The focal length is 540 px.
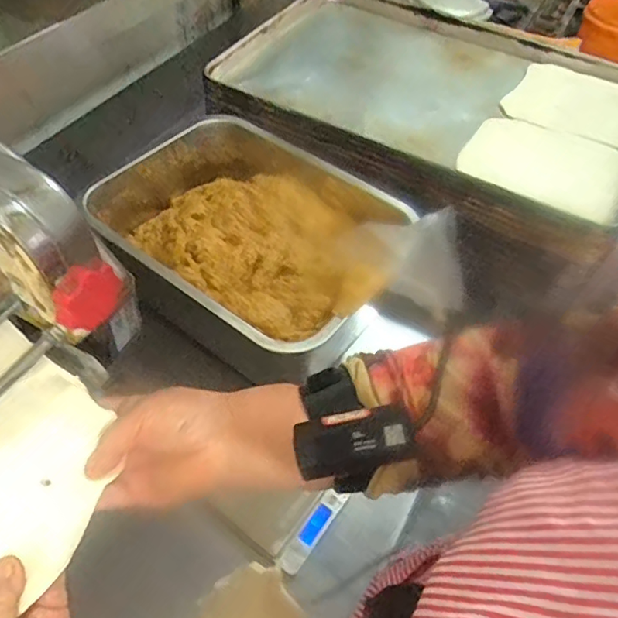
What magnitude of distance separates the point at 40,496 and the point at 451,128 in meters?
0.72

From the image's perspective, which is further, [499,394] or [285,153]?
[285,153]

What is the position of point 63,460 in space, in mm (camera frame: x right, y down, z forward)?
(-162, 100, 358)

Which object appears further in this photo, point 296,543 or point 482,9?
point 482,9

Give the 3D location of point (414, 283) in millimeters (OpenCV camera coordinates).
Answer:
(106, -26, 540)

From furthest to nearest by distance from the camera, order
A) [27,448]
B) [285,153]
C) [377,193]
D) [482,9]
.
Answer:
[482,9] > [285,153] > [377,193] > [27,448]

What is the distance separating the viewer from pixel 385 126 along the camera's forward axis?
74.6cm

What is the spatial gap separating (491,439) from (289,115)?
537 mm

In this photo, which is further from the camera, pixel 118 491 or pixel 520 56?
pixel 520 56

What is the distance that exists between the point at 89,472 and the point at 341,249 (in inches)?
13.50

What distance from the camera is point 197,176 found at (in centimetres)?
76.2

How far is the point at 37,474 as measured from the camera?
35.0 centimetres

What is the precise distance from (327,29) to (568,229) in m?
0.52

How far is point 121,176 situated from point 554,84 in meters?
0.73

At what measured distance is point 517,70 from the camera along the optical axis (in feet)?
2.96

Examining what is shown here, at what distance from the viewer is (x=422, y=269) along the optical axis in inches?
21.13

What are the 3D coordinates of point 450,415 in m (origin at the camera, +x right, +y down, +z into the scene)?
(0.088, 0.066, 0.334)

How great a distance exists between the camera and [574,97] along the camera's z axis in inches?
35.89

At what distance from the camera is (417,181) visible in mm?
701

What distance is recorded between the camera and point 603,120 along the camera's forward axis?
90.7cm

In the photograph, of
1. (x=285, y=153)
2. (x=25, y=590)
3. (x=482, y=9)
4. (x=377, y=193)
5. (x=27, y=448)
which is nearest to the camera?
(x=25, y=590)

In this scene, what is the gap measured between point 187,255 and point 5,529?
0.33m

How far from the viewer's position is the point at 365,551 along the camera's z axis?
54.7 cm
